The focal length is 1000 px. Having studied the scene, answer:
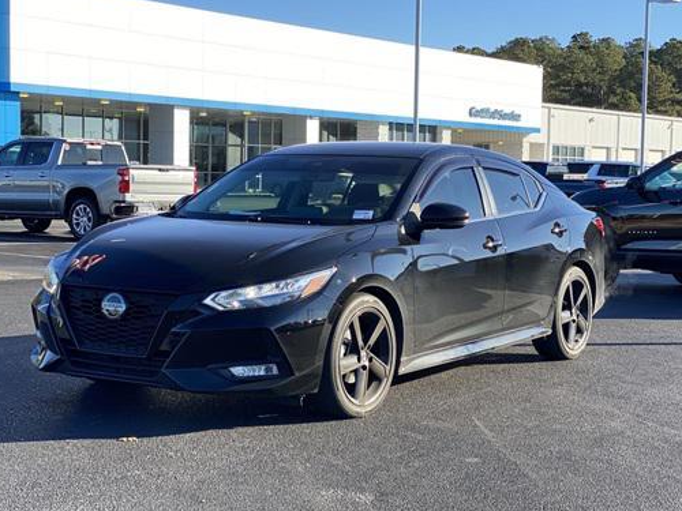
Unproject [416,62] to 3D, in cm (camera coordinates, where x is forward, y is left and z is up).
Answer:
(2843, -216, 552)

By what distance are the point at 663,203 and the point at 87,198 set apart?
1124cm

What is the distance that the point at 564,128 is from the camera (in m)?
64.0

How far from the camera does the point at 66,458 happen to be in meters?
5.04

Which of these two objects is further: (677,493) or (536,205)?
(536,205)

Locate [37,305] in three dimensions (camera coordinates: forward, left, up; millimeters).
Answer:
(5998, 1827, -304)

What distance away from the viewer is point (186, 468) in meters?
4.94

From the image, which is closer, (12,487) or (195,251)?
(12,487)

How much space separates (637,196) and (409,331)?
22.8ft

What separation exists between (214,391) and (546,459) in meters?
1.79

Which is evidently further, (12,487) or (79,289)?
(79,289)

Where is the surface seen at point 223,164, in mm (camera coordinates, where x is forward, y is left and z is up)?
(49339, 5839, 4523)

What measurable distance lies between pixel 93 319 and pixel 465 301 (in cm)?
247

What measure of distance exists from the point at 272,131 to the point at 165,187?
31789 millimetres

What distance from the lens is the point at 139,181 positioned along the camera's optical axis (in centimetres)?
1868

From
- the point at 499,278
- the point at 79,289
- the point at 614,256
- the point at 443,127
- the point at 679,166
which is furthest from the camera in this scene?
the point at 443,127

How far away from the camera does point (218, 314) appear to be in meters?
5.27

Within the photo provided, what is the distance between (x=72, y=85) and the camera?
38229 millimetres

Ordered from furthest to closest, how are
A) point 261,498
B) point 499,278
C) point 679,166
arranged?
1. point 679,166
2. point 499,278
3. point 261,498

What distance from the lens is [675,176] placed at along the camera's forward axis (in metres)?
12.2

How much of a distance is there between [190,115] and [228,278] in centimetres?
4085

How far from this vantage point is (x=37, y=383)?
6.59 metres

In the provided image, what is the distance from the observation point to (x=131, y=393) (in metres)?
6.40
